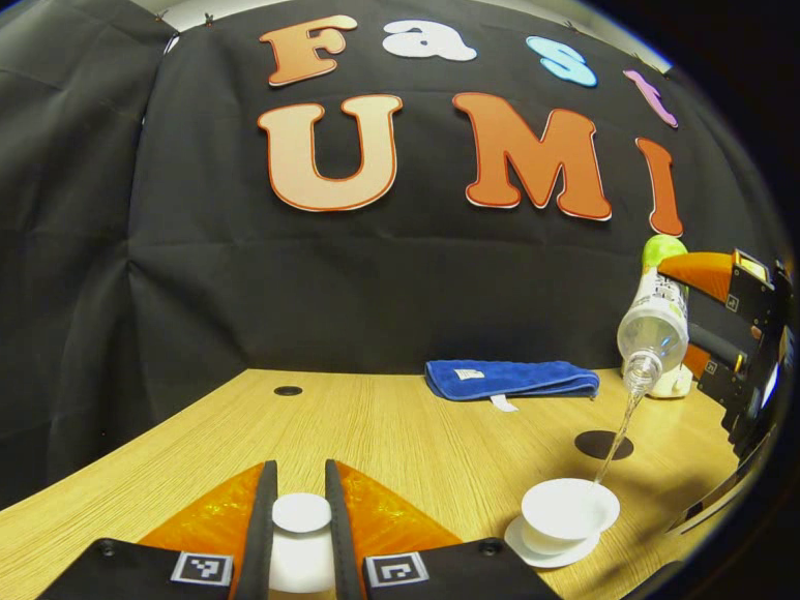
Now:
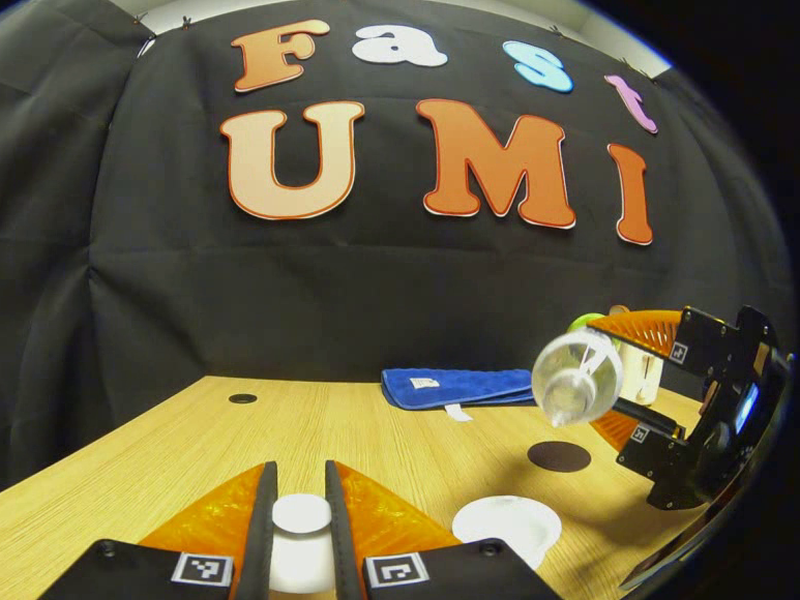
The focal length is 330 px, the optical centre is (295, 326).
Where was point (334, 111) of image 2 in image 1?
[372, 104]
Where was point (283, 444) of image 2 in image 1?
[334, 435]
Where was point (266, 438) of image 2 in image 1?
[316, 429]
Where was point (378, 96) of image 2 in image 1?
[413, 90]
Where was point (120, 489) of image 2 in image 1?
[172, 484]
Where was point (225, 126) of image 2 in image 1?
[262, 120]
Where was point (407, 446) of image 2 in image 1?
[458, 437]
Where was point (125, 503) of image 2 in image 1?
[178, 499]
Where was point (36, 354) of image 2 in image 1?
[76, 348]
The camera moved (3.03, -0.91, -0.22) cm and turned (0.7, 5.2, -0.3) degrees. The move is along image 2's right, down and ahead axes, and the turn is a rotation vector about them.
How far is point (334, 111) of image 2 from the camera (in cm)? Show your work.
In image 1: (372, 104)
Lens distortion: too large to triangulate
Depth by eye ≈ 53.4 cm
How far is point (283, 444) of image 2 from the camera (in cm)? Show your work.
In image 1: (334, 435)
Lens distortion: too large to triangulate
Depth by eye ≈ 41.2 cm
